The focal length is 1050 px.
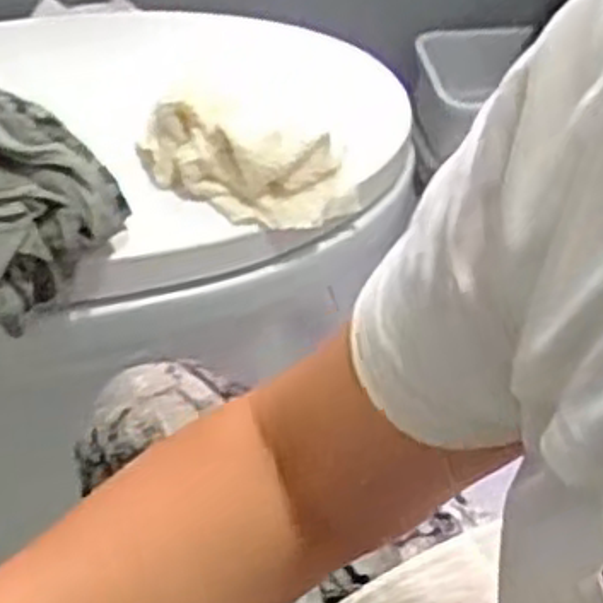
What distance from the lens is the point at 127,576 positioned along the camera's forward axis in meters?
0.39

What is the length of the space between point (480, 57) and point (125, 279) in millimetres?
880

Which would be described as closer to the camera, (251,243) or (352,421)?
(352,421)

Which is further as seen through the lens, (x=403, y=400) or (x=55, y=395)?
(x=55, y=395)

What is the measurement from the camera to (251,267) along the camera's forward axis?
86.0cm

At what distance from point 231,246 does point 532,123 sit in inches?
22.47

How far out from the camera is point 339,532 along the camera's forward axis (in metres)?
0.41

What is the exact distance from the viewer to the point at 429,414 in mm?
336

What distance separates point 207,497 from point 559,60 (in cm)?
21.7

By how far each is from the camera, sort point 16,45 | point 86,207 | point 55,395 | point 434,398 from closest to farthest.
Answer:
1. point 434,398
2. point 86,207
3. point 55,395
4. point 16,45

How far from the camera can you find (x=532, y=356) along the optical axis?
286mm

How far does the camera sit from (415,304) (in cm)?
33.1

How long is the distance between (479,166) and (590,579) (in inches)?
4.69

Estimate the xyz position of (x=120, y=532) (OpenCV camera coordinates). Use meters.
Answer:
(-0.070, 0.089, 0.402)

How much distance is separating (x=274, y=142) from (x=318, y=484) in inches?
19.12

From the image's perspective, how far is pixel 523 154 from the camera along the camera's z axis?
28.2 cm

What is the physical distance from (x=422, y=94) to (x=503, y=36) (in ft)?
0.52

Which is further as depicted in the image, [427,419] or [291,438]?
[291,438]

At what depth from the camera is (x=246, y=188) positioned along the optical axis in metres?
0.84

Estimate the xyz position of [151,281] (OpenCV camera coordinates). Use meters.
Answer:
(-0.118, -0.016, 0.825)

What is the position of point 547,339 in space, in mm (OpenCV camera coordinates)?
(66, 10, 280)

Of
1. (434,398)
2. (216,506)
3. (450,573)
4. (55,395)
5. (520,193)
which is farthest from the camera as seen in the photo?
(55,395)

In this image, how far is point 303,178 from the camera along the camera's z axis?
859 mm
